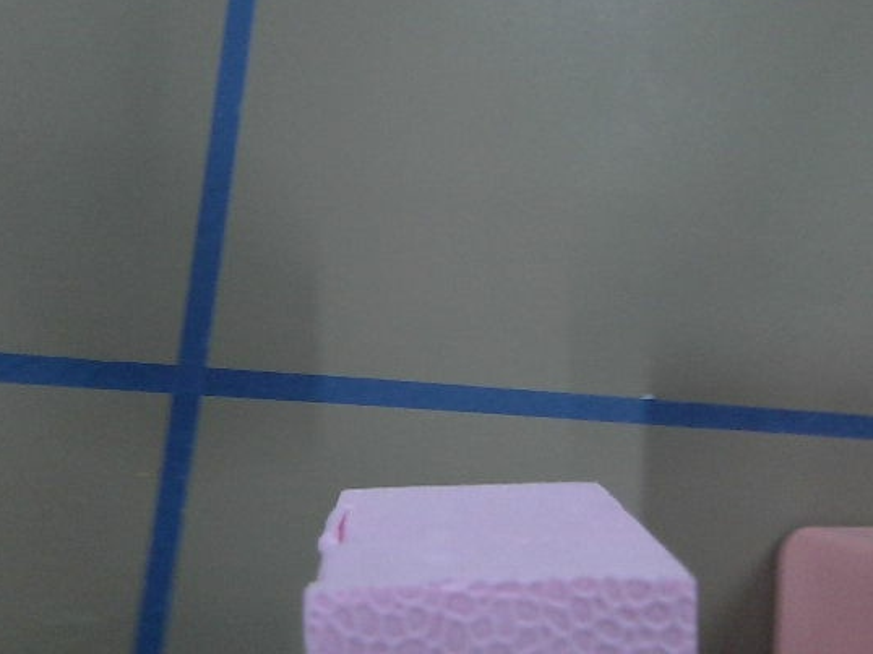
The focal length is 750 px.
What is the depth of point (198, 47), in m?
0.288
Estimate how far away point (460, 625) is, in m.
0.118
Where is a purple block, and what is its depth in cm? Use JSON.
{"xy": [505, 568], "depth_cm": 12.4}
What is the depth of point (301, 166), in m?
0.292
